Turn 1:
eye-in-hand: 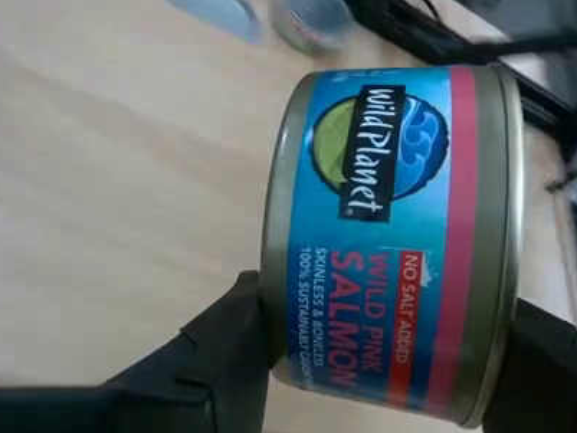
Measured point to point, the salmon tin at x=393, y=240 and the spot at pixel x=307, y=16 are 19in apart.
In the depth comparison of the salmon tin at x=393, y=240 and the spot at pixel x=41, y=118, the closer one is the salmon tin at x=393, y=240.
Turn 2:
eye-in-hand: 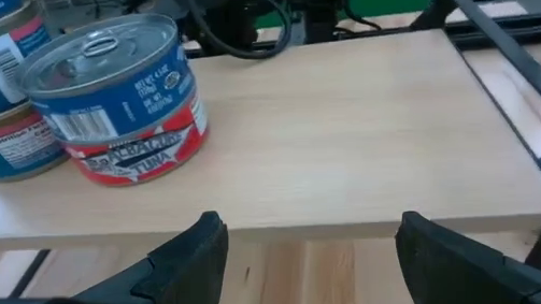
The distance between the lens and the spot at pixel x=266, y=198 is 7in.
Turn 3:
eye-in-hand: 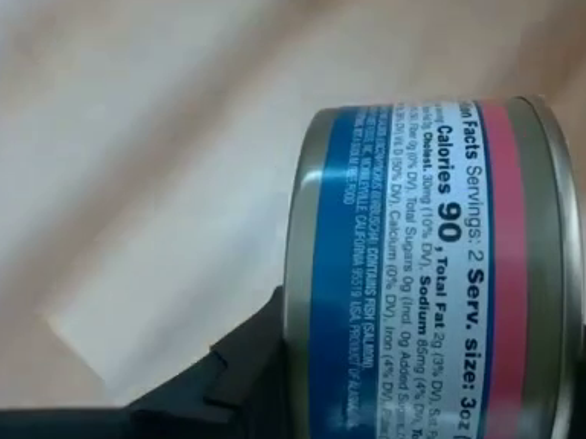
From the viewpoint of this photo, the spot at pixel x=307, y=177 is 3in away.
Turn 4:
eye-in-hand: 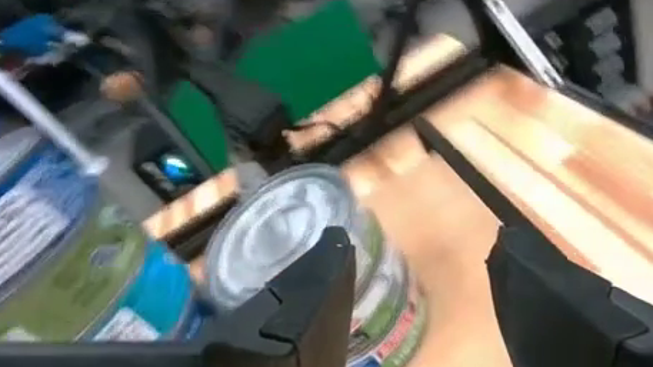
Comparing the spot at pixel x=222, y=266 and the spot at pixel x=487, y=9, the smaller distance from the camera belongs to the spot at pixel x=222, y=266.
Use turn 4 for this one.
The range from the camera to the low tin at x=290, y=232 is 9in.
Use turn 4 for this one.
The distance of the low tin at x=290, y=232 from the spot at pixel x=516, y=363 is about 6in.
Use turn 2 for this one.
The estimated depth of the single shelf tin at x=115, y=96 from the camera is 6in.
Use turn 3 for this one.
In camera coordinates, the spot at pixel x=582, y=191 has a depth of 9in.
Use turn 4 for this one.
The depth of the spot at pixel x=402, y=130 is 27in.
